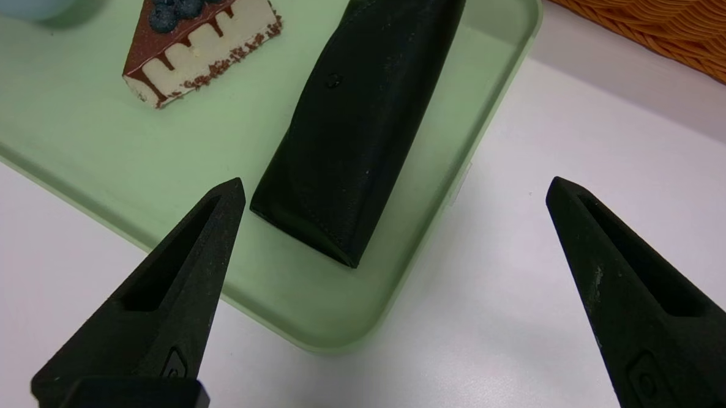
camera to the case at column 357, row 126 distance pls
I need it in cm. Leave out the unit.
20.7

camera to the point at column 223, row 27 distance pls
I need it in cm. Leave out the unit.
23.1

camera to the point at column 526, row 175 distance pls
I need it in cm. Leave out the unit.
24.0

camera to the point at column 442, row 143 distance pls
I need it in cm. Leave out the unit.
24.4

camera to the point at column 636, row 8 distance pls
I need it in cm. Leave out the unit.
23.3

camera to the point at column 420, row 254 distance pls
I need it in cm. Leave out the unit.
22.9

